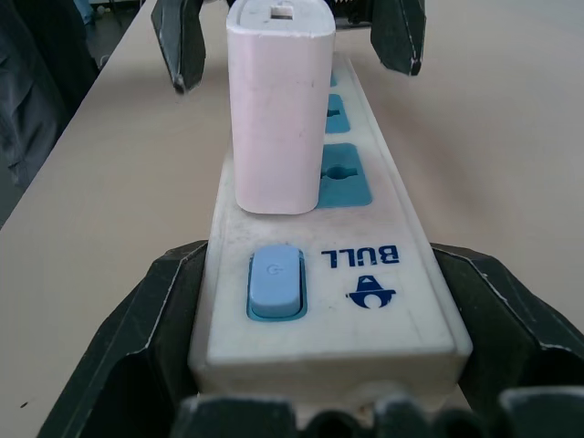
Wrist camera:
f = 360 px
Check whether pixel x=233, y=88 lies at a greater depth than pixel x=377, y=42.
no
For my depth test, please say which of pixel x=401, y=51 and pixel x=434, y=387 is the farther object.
pixel x=401, y=51
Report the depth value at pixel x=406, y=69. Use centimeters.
12.4
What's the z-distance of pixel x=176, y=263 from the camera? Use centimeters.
7.9
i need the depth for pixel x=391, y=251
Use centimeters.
8.6
